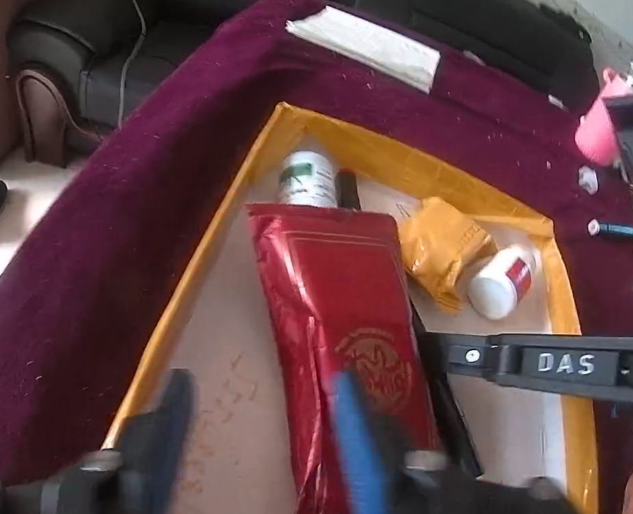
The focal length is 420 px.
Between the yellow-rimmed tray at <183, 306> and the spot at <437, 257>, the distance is 147 millimetres.
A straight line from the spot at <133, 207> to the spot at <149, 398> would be 114 millimetres long.
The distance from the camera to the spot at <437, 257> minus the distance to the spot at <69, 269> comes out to 61 millimetres.
